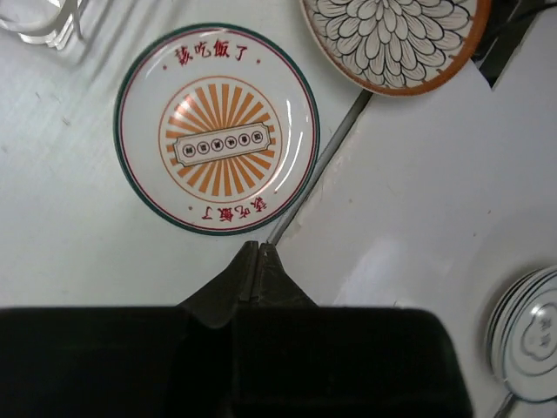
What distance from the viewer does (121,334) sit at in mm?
32

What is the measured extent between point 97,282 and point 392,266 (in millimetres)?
307

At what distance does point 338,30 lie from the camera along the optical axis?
0.324m

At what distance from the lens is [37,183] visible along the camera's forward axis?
0.268m

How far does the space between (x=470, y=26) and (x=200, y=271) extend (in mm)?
359

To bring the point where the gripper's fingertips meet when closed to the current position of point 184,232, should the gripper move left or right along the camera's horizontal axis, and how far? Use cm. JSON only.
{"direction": "left", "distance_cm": 7.5}

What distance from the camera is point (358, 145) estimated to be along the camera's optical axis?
35.2cm

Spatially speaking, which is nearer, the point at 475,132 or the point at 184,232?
the point at 184,232

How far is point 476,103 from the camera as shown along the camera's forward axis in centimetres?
39.6

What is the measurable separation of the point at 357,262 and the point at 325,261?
0.039 m

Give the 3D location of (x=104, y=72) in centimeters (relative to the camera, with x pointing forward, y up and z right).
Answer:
(27.0, 11.1, -13.4)

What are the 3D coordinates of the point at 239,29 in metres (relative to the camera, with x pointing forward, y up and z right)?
(0.294, 0.159, -0.028)

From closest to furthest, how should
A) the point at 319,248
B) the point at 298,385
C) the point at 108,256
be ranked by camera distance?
the point at 298,385, the point at 108,256, the point at 319,248

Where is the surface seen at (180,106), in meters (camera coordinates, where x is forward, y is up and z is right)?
(0.290, 0.090, -0.078)

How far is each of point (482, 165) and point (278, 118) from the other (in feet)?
0.893

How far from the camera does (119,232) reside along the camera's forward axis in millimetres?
294

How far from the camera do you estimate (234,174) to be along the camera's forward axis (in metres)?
0.315

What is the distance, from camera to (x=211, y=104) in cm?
29.7

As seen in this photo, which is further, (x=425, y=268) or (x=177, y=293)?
(x=425, y=268)

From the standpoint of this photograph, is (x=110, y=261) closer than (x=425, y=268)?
Yes

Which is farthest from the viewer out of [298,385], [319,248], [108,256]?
[319,248]

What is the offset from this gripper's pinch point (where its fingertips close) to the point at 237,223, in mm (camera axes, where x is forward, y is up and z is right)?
(170, 7, -27)

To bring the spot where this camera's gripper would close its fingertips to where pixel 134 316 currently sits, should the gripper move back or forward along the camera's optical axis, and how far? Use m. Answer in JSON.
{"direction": "back", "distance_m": 0.116}

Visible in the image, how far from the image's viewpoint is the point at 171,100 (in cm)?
28.7

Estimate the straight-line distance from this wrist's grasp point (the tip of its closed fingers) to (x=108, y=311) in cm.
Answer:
11.6

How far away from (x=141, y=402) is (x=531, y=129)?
545mm

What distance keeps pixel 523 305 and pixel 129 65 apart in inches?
20.75
